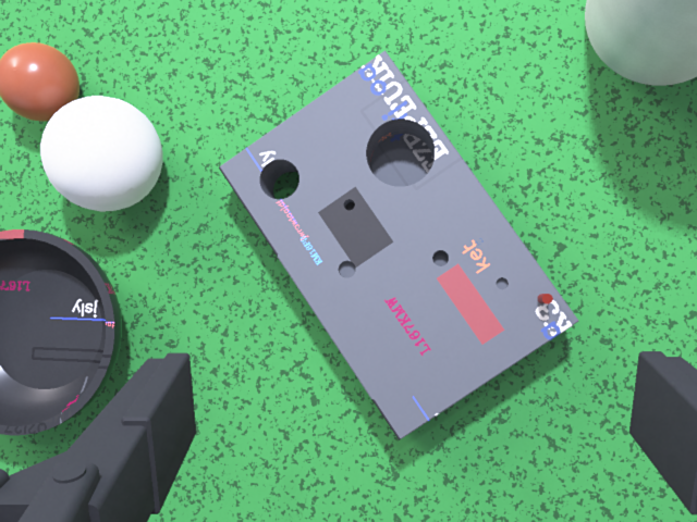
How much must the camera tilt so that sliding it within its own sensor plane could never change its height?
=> 7 deg
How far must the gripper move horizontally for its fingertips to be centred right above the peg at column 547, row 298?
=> 6 cm
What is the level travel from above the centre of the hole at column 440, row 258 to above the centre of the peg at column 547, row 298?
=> 5 cm
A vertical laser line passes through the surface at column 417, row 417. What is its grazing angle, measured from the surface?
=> 90 deg
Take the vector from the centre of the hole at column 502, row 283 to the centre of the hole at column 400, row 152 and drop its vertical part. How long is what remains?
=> 8 cm
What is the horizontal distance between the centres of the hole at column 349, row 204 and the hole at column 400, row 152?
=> 3 cm
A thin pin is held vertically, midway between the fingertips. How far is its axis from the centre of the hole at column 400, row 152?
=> 9 cm
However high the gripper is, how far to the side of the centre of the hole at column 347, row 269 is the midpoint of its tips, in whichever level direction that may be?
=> 5 cm
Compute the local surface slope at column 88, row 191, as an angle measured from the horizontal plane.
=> 52 deg
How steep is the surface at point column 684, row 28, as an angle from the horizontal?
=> 86 deg
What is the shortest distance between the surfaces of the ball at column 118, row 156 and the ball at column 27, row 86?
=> 1 cm
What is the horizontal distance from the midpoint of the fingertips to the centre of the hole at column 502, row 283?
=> 5 cm
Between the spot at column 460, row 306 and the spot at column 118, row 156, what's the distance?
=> 17 cm
